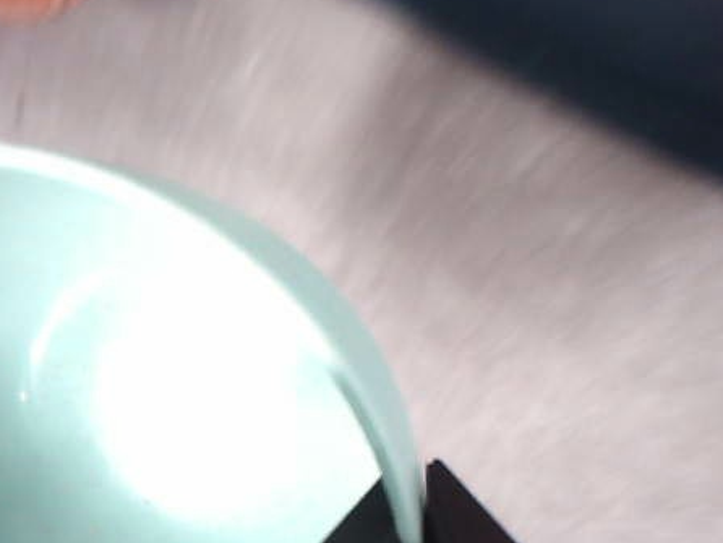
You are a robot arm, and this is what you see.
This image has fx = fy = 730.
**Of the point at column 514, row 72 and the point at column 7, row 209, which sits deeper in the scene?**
The point at column 514, row 72

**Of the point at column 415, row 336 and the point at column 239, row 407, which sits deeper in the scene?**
The point at column 415, row 336

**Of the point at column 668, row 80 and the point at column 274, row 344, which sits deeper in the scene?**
The point at column 668, row 80

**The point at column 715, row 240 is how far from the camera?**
25.8 centimeters

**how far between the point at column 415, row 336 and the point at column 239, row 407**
13.5 centimeters

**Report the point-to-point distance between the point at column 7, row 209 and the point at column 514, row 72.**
18.7 centimeters

